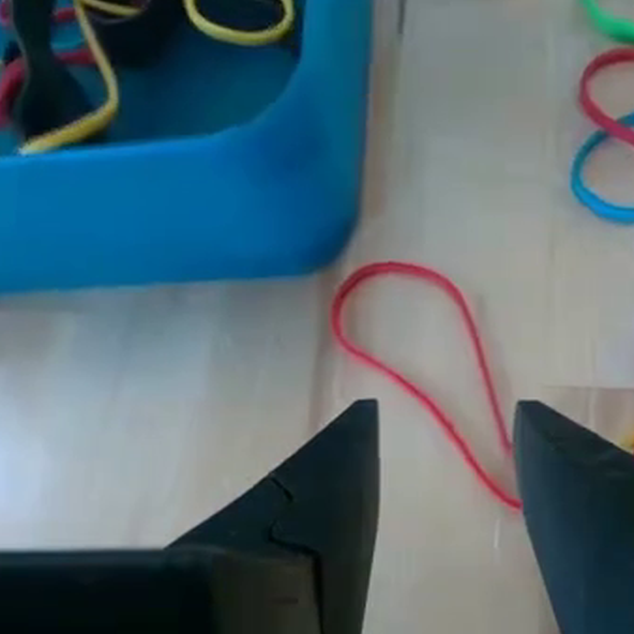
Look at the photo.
How far does the hand have to reach forward to get level with the teal-blue bin seen at (214,192) (centimeters)? Number only.
2.3
Estimate the left/right move needed to align the gripper with the teal-blue bin seen at (214,192). Answer in centimeters. Number only. Positive means right.
-4.5
